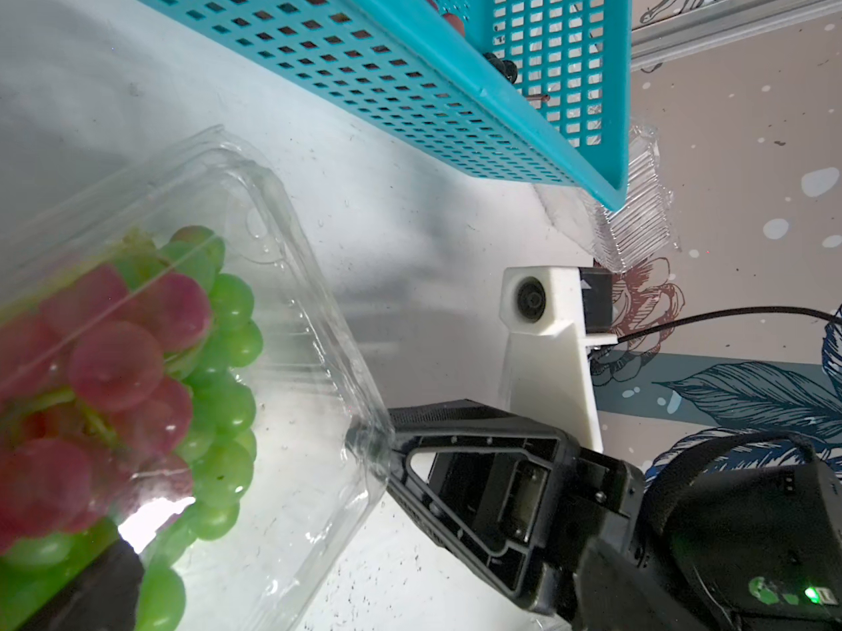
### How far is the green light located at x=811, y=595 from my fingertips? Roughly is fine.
8 in.

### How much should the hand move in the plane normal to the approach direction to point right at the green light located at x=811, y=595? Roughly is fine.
7 in to the right and 3 in down.

